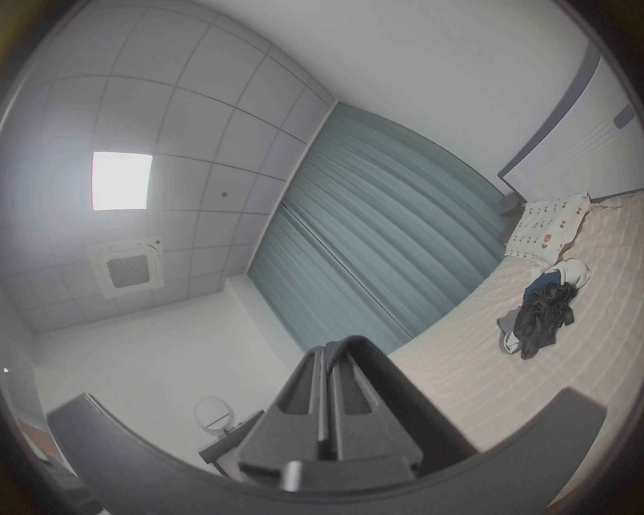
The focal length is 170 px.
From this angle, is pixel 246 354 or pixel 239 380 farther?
pixel 246 354

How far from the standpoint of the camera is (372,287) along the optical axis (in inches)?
77.02

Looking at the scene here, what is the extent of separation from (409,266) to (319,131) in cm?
210.4

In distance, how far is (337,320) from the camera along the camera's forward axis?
89.51 inches

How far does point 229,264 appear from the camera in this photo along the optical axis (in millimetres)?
2871

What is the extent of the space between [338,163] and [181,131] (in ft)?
5.752

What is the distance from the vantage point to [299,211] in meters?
2.446

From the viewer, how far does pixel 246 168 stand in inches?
73.56

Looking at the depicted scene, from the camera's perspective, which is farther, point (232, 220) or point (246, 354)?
point (246, 354)

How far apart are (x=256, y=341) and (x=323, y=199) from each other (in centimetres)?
251.5

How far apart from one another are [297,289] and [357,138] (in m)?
2.239

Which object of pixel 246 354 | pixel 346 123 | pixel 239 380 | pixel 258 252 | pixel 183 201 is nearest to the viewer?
pixel 183 201

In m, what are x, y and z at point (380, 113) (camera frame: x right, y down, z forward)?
(0.663, -1.628, 1.549)

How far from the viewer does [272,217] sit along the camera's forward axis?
275.7 centimetres

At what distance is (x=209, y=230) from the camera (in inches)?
82.80

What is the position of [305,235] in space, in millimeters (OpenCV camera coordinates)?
(-219, -312, 2423)

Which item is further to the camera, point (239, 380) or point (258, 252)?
point (258, 252)

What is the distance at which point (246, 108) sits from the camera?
132.8 centimetres

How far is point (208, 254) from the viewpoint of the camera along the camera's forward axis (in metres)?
2.375

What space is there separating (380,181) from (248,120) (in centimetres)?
157.4

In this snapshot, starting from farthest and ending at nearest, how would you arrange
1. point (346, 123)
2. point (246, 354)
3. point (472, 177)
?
1. point (246, 354)
2. point (346, 123)
3. point (472, 177)

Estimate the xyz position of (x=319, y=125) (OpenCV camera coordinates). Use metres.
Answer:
(-0.030, -1.813, 2.034)

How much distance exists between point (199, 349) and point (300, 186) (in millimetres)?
2948
